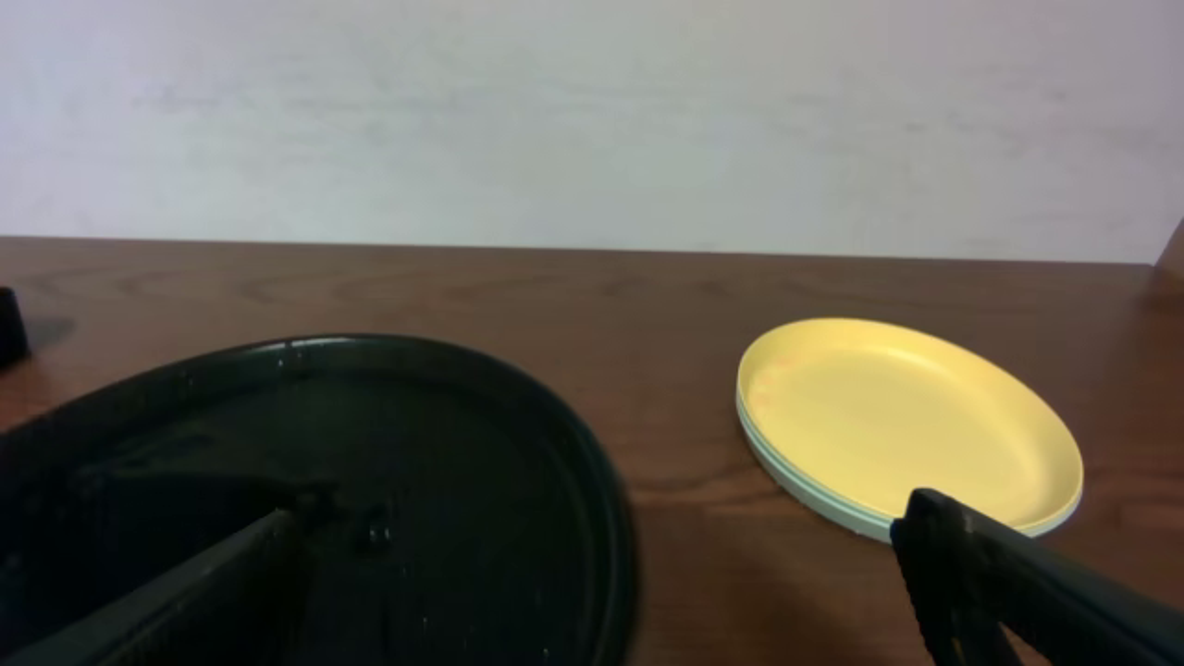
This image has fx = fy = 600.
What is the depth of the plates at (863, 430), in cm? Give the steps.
Physical size ≈ 18.2 cm
Endpoints: (744, 430), (1068, 430)
Size in the image = 1068 - 744 = 324 px
Depth = focal length · physical size / size in the image = 600 · 18.2 / 324 = 33.7 cm
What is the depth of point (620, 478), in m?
0.336
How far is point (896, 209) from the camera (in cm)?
58.0
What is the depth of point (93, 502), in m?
0.315
